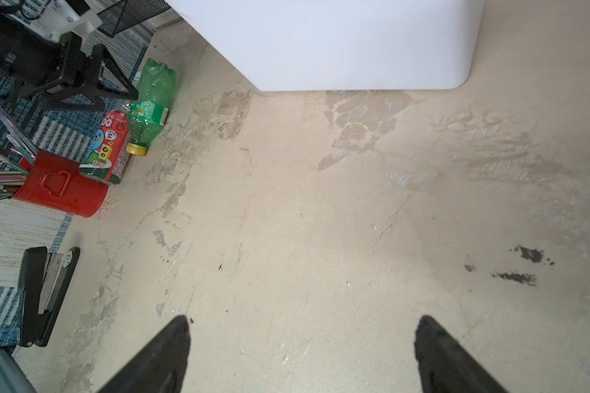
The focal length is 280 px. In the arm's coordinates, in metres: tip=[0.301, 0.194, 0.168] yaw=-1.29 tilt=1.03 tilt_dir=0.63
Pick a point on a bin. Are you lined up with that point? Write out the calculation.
Bin: pixel (318, 3)
Spot straight below the gripper: (400, 335)
Offset right in the image: about -0.002 m
Offset up in the image: about 0.215 m
Image right, in the arm's axes = (cos(yaw), sin(yaw)) = (cos(-1.29), sin(-1.29)) = (0.277, -0.961)
Image up, in the arm's axes = (-sin(yaw), cos(yaw)) = (0.961, 0.277)
Move = offset right * image right + offset up * image up = -0.002 * (0.277, -0.961) + 0.215 * (0.961, 0.277) = (0.206, 0.061) m
New position = tip + move = (0.301, 0.194) + (0.206, 0.061) = (0.507, 0.255) m
Distance to move = sqrt(0.206^2 + 0.061^2) = 0.215 m
Lined up (within 0.02 m)? 0.215 >= 0.02, so no
